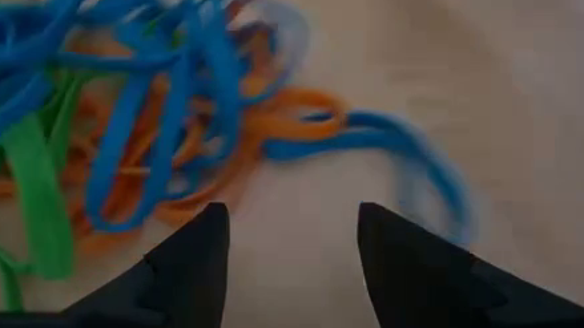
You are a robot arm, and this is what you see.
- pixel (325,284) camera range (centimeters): 12.8
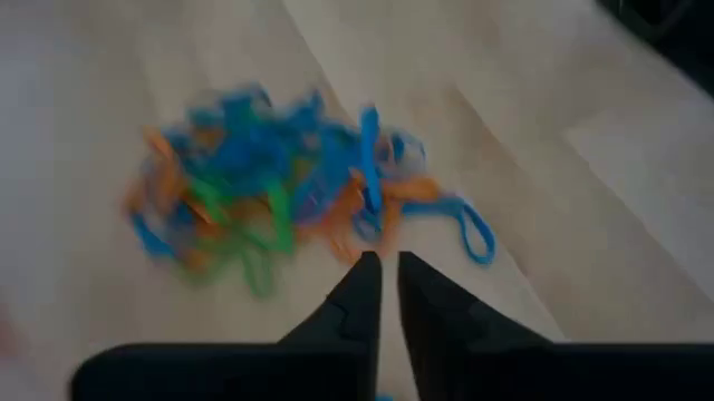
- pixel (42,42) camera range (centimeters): 31.1
